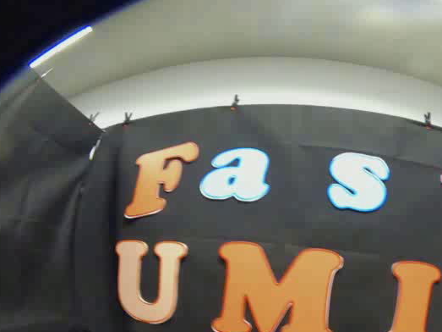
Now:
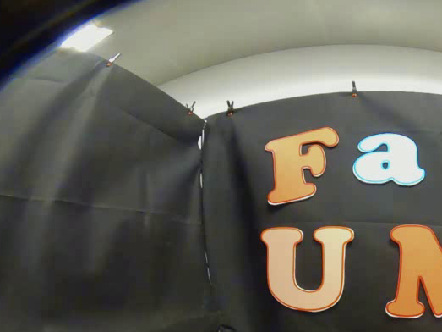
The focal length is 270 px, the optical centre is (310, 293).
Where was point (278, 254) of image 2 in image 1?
[127, 265]
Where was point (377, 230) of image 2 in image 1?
[210, 246]
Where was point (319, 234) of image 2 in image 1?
[158, 248]
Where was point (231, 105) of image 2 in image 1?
[128, 117]
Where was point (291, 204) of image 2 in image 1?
[143, 218]
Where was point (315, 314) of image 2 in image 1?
[155, 326]
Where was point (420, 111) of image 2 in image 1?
[286, 124]
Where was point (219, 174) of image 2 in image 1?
[98, 185]
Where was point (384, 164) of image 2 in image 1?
[231, 180]
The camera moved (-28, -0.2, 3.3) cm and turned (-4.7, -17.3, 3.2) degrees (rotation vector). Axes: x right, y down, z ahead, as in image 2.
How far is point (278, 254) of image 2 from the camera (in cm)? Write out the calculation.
Match in image 1: (127, 265)
Lens distortion: too large to triangulate
Depth by eye ≈ 89.6 cm
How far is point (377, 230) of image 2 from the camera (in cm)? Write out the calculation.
Match in image 1: (210, 246)
Lens distortion: too large to triangulate
Depth by eye ≈ 78.4 cm
